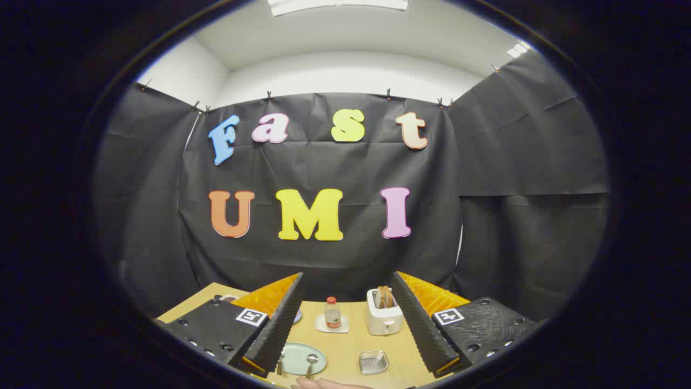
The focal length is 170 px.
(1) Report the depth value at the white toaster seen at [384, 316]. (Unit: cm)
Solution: 43.0 cm
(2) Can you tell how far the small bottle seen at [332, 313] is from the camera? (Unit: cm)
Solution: 46.5 cm
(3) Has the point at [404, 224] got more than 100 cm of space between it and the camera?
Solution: no
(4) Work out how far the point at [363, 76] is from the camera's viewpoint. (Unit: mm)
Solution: 861 mm
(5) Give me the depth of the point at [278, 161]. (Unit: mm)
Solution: 814 mm
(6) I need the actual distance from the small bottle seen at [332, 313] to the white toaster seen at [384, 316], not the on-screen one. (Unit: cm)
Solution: 17.6 cm
